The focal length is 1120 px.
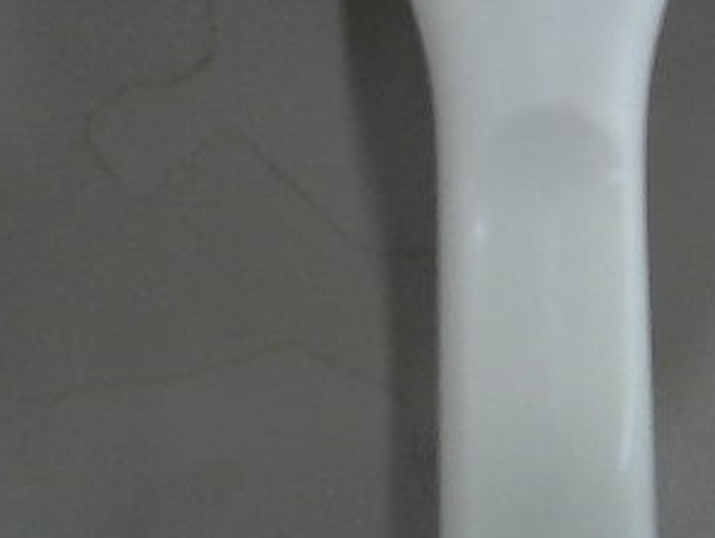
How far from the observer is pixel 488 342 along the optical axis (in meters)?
0.136

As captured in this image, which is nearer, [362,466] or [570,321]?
[570,321]

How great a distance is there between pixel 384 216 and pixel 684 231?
5.1 centimetres

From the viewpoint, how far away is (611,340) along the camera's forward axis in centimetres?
13.5

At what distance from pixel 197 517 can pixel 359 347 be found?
4.1cm

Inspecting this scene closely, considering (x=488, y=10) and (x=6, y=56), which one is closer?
(x=488, y=10)

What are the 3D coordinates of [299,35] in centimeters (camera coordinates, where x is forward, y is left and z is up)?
(17.7, 0.9, 3.7)

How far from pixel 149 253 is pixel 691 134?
9.2 cm

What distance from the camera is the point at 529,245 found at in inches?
5.36

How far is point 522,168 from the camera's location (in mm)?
137

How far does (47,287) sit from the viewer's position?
18.8cm

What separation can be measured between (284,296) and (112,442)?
3.9 centimetres

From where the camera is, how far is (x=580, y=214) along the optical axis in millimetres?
136

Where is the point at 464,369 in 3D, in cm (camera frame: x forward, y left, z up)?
(13.7, -1.3, -1.2)

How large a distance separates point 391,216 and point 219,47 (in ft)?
0.127

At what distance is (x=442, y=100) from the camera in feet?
0.469

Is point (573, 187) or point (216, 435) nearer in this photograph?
point (573, 187)

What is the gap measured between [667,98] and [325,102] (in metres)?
0.056

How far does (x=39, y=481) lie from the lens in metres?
0.197

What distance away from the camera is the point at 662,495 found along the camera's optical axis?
19.8 centimetres

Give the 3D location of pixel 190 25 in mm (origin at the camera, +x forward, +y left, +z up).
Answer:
(177, 26, 38)
